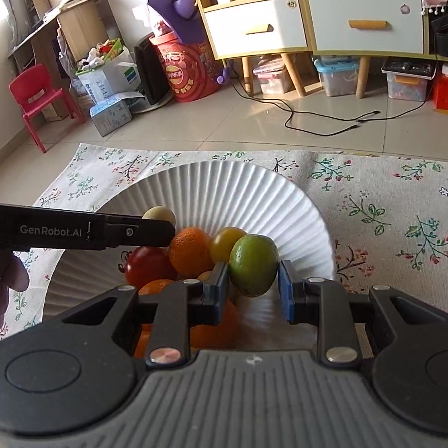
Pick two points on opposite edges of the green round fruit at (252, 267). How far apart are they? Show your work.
Physical size ~ 3.0 cm
Edges: (250, 297), (255, 235)
Apparent size = sqrt((255 - 250)**2 + (297 - 235)**2) = 62 px
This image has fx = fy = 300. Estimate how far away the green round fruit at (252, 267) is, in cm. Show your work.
Depth = focal length * physical size / apparent size = 300 * 3.0 / 62 = 14.5 cm
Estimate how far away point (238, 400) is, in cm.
4.4
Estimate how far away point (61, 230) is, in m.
0.12
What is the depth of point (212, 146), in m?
1.00
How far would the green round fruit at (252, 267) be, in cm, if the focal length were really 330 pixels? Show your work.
Depth = focal length * physical size / apparent size = 330 * 3.0 / 62 = 16.0 cm
